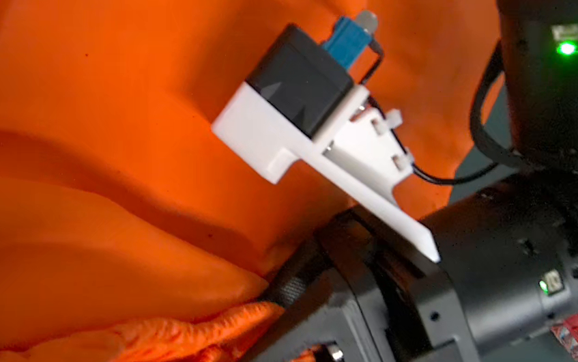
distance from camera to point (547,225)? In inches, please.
approximately 7 inches
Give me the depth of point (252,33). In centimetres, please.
approximately 18 centimetres
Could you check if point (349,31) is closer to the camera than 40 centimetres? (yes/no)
yes
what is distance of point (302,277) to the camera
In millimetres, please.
approximately 188 millimetres
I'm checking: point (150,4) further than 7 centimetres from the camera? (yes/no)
yes
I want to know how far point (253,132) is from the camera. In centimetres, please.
approximately 16 centimetres
